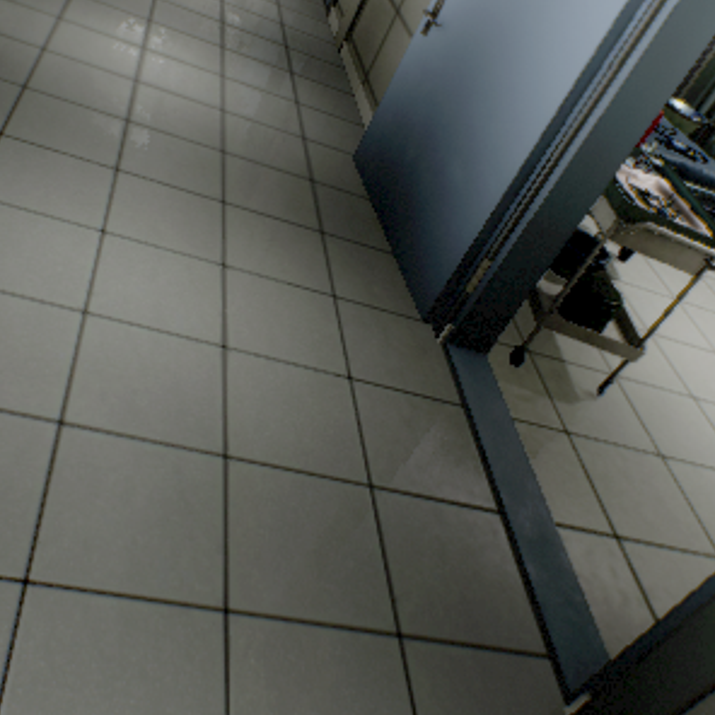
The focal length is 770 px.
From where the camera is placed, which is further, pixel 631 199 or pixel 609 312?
pixel 609 312

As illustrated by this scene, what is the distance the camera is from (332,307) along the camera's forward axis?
3252 mm

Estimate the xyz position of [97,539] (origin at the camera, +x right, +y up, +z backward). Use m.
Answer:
(-0.67, -0.46, -2.02)

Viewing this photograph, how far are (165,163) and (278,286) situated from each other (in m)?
0.91

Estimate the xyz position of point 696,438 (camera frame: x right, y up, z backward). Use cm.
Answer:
(157, -35, -380)

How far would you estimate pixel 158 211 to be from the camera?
3199mm

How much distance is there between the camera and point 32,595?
1.84m

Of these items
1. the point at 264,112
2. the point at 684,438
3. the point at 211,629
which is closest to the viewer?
the point at 211,629

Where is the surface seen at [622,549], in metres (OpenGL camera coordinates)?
(0.93, -0.66, -2.95)

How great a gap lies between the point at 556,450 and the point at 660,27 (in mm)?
1627

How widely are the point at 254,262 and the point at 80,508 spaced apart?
4.81 feet

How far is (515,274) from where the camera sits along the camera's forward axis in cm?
318

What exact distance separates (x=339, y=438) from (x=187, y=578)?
799 millimetres

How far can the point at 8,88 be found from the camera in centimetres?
339

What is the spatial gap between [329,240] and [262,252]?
17.7 inches

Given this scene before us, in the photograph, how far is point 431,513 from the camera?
104 inches

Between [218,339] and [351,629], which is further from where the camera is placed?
[218,339]

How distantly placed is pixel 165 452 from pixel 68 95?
7.17 feet

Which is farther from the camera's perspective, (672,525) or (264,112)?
(264,112)

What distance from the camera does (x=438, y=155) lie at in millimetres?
3523

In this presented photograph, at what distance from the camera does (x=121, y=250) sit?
2902 mm

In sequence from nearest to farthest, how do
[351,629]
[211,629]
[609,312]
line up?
1. [211,629]
2. [351,629]
3. [609,312]

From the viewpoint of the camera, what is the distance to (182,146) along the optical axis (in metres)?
3.70
